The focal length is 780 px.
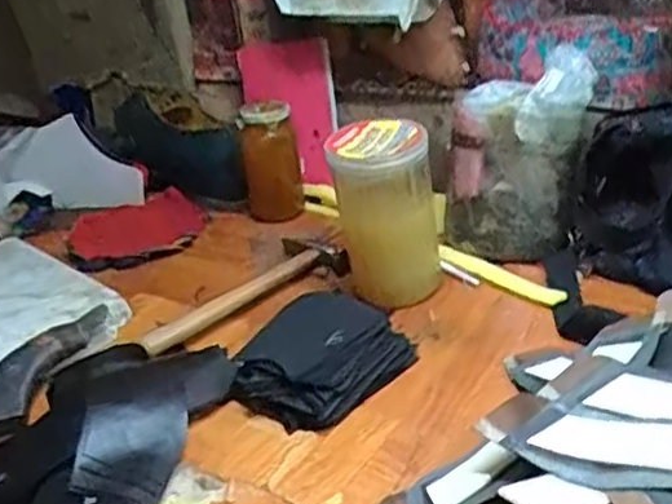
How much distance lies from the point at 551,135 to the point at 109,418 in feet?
1.631

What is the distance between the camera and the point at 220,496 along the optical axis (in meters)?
0.583

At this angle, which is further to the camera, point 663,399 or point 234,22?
point 234,22

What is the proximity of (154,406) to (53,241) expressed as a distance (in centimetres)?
46.3

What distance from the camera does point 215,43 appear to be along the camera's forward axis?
118.6 cm

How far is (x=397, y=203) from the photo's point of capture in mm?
757

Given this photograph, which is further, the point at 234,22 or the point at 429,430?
the point at 234,22

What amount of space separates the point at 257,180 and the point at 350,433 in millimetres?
499

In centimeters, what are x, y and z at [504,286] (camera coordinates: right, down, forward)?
(17.1, 3.5, 77.6)

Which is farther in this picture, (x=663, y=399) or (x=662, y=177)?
(x=662, y=177)

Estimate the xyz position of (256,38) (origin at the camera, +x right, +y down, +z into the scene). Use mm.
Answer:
(-112, -308, 1155)

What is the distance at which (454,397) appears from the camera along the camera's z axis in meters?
0.646

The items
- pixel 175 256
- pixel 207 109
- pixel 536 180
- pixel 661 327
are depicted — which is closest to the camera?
pixel 661 327

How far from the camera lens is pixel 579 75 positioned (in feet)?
2.573

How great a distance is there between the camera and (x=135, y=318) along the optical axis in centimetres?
85.5

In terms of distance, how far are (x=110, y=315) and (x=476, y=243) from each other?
383 millimetres

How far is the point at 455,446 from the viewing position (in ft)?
1.954

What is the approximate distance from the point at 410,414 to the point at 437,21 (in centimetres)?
55.0

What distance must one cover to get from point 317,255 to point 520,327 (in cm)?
25.6

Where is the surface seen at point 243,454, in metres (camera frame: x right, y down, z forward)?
(-0.073, 0.160, 0.621)

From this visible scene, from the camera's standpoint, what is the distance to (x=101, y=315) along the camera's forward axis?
811 mm

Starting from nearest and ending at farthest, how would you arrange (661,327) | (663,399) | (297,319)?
(663,399), (661,327), (297,319)

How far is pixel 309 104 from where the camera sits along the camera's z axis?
42.75 inches
